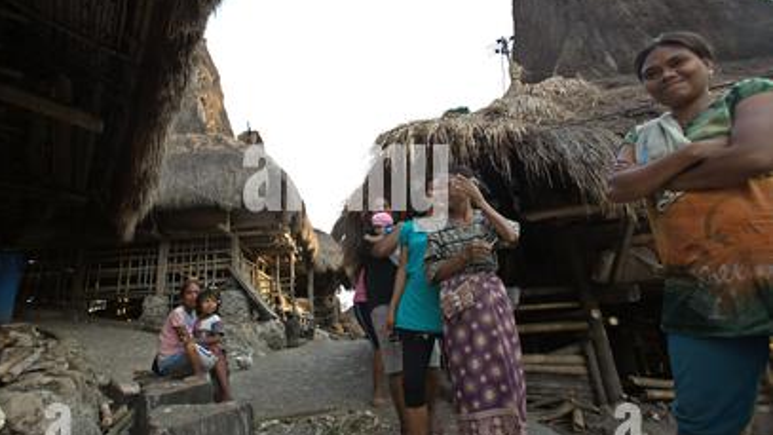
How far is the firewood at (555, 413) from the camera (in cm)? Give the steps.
Edges: (541, 421), (575, 403)
Physical size ≈ 37.6 cm
Size in the image = √((575 − 541)² + (421 − 403)²) = 38 px
Focal length ≈ 480 px
Distance from the camera = focal length × physical size ÷ size in the image = 480 × 37.6 ÷ 38 = 474.9 cm
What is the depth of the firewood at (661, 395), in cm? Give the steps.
Edges: (644, 395), (674, 395)
Physical size ≈ 34.7 cm
Size in the image = 674 − 644 = 30 px
Distance from the camera = focal length × physical size ÷ size in the image = 480 × 34.7 ÷ 30 = 555.2 cm
